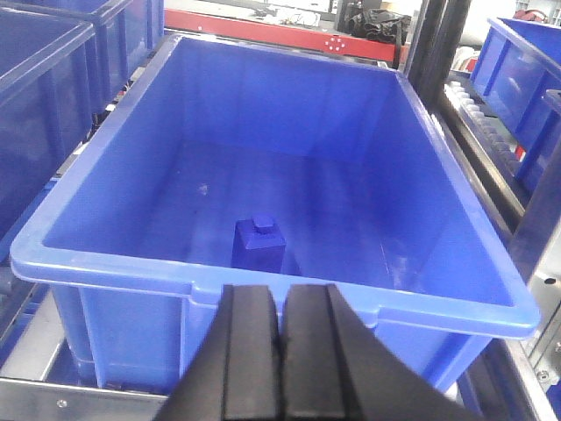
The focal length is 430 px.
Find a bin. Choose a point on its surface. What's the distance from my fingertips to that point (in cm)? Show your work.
Where the fingertips would meet: pixel (281, 302), depth ≈ 12.0 cm
Bin: pixel (114, 263), depth ≈ 28.0 cm
Ahead = object depth - fingertip depth = 28.0 - 12.0 = 16.0 cm
Right of the fingertips ≈ -10.8 cm
Down from the fingertips ≈ 1.4 cm
Total distance = √(ahead² + right² + down²) = √(16.0² + (-10.8)² + 1.4²) = 19.4 cm
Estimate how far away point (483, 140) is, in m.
0.878
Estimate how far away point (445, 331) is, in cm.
29.0
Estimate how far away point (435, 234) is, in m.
0.442
